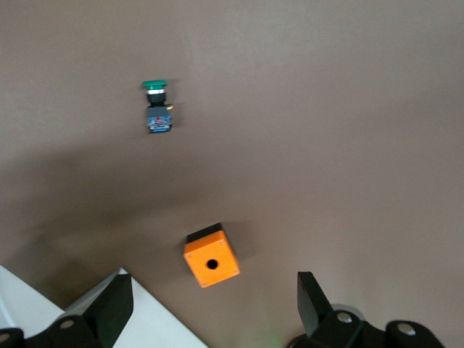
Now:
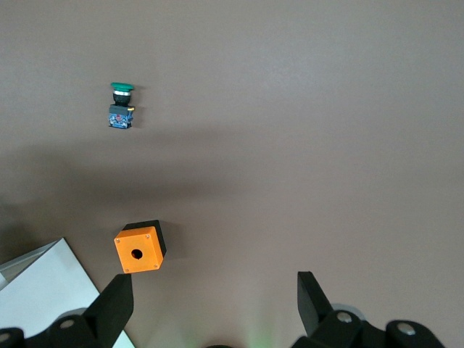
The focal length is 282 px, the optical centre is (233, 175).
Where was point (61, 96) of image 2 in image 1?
[85, 112]
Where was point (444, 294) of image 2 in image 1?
out of view
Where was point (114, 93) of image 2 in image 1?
[148, 93]
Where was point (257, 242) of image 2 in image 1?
[329, 219]
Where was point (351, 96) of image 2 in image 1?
[405, 38]
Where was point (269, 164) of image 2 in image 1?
[329, 134]
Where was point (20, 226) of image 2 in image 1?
[71, 266]
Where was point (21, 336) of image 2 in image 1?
on the gripper
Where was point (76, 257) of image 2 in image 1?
[139, 284]
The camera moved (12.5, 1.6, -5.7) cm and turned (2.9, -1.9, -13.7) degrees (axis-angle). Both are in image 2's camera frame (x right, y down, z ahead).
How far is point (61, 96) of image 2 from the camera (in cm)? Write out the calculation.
Same point in image 1: (85, 112)
Lens distortion: small
Without the rotation = (85, 112) rotated by (-2.9, 1.9, 13.7) degrees = (115, 96)
Shift in x = 115 - 61 = 54 px
Pixels from centre = 115 - 233 = -118 px
Depth = (focal length * move right - pixels from centre * move ahead) / shift = (282 * 12.5 - (-118) * (-5.7)) / 54 = (3525 - 672.6) / 54 = 2852.4 / 54 = 52.8 cm
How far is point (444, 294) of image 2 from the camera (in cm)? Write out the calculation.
Same point in image 1: out of view, so can't triangulate
Depth ~ 62.8 cm
